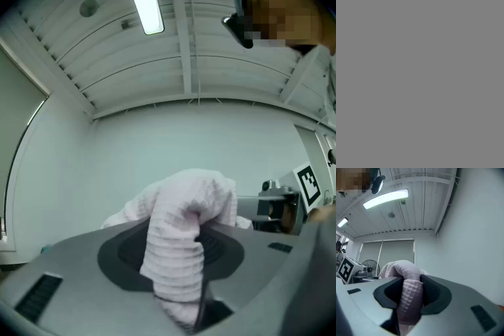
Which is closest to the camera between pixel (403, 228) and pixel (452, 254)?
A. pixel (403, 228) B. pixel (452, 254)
B. pixel (452, 254)
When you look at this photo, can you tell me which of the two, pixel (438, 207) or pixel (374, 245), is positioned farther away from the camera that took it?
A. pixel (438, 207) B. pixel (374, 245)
B. pixel (374, 245)
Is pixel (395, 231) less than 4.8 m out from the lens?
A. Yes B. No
A. Yes
